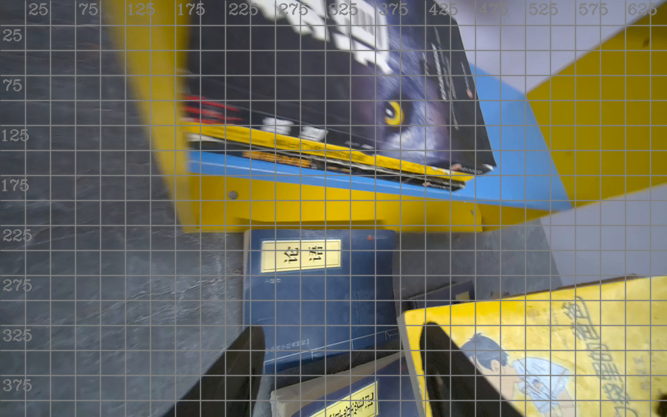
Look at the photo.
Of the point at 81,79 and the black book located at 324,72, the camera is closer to the black book located at 324,72.
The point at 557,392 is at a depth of 0.174 m.
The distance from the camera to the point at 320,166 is 0.151 m.
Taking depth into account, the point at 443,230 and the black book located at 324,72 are 0.358 m apart.
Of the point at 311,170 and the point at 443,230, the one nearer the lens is the point at 311,170.
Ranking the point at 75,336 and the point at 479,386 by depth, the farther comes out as the point at 75,336.
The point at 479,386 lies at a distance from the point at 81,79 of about 0.378 m.
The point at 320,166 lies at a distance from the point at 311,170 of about 0.007 m.
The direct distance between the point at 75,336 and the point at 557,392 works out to 0.368 m.
